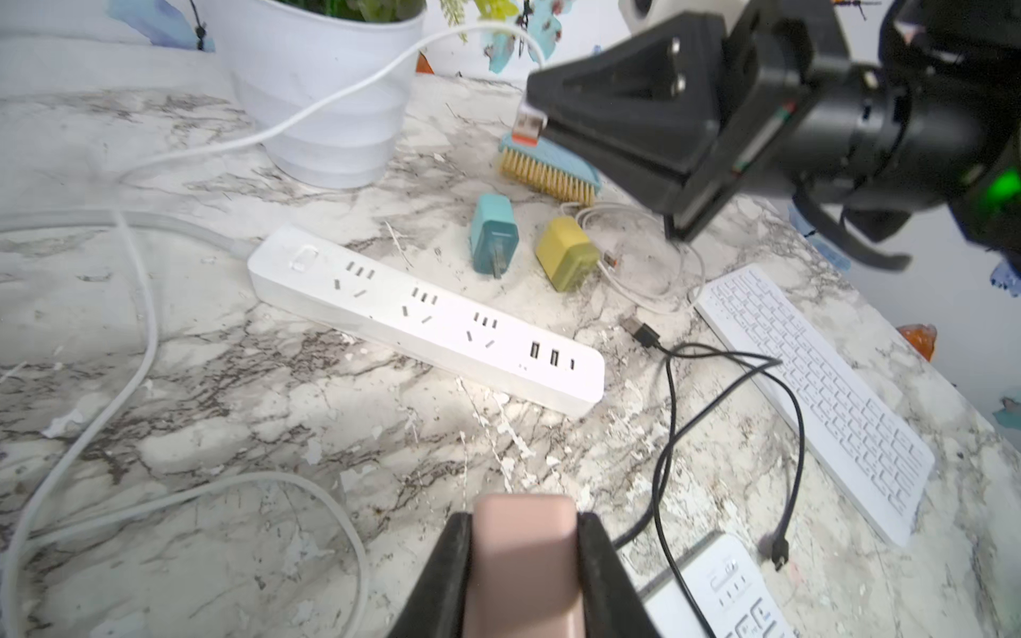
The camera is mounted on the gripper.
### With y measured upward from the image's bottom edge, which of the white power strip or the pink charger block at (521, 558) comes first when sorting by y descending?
the white power strip

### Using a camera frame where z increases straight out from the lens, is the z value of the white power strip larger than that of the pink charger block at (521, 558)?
yes

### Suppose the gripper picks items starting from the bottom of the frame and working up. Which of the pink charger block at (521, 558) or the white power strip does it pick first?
the pink charger block

